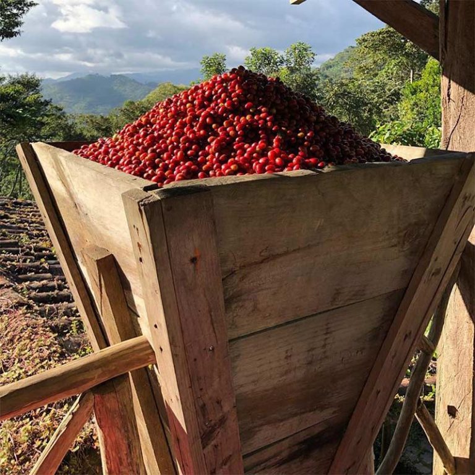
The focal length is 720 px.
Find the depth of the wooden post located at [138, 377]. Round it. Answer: 132 cm
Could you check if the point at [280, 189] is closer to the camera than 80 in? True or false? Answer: True
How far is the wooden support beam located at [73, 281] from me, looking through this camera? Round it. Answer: 154 cm
